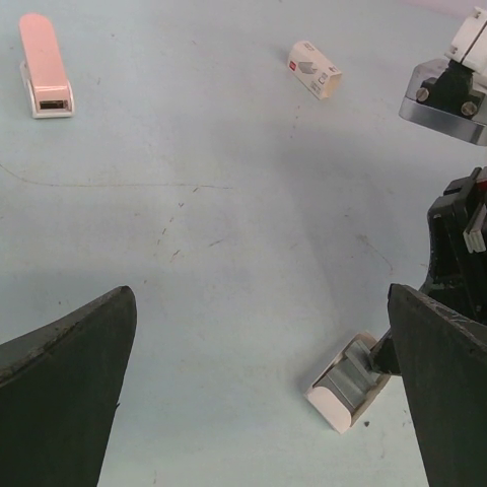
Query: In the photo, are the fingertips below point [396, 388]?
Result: no
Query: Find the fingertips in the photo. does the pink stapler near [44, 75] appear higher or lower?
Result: higher
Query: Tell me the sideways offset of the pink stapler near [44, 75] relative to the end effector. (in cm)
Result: left: 14.7 cm
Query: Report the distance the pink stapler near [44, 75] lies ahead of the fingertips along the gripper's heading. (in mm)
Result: 192 mm
